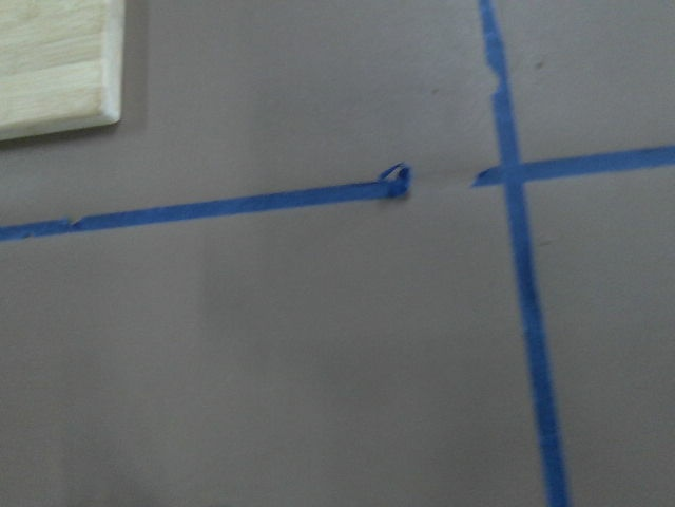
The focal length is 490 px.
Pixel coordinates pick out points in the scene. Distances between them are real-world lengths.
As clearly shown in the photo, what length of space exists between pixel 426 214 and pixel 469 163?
1.38 inches

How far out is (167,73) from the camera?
30.2cm

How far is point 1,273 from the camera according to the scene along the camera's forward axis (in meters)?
0.306

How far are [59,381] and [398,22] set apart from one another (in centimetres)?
28.6

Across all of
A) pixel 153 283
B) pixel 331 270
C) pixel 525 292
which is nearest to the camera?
pixel 525 292

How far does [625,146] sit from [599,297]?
0.076 meters

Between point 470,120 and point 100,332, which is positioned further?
point 100,332

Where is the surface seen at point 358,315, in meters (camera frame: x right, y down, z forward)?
(0.010, 0.033, 0.256)

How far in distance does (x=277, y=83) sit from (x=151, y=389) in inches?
7.44

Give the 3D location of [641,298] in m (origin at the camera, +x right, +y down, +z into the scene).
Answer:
(0.143, 0.022, 0.229)

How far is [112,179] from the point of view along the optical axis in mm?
298

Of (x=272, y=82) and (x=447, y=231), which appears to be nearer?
(x=447, y=231)

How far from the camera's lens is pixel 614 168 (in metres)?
0.239

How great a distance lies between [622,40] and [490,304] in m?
0.151

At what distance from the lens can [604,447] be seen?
224mm

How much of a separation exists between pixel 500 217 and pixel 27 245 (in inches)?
11.12

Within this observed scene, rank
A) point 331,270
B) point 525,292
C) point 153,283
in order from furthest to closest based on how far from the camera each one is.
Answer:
point 153,283 → point 331,270 → point 525,292

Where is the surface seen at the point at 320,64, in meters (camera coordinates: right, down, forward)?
(-0.011, -0.108, 0.281)

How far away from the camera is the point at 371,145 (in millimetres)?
267

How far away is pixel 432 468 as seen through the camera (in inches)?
9.36

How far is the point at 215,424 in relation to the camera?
10.38 inches

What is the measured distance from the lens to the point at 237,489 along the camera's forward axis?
0.256 metres

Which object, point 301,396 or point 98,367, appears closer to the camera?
point 301,396
